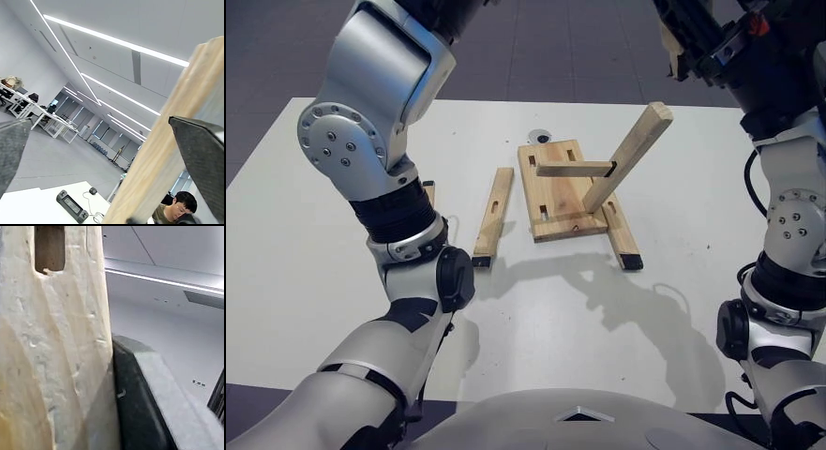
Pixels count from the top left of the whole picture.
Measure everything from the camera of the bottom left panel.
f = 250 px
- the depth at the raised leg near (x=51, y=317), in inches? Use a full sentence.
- The picture puts the raised leg near (x=51, y=317) at a depth of 3.2 in.
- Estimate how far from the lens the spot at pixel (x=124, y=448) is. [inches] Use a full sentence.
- The distance from the camera to the spot at pixel (x=124, y=448) is 3.0 in.
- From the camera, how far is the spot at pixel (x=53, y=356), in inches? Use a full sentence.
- The z-distance from the camera to the spot at pixel (x=53, y=356) is 3.1 in.
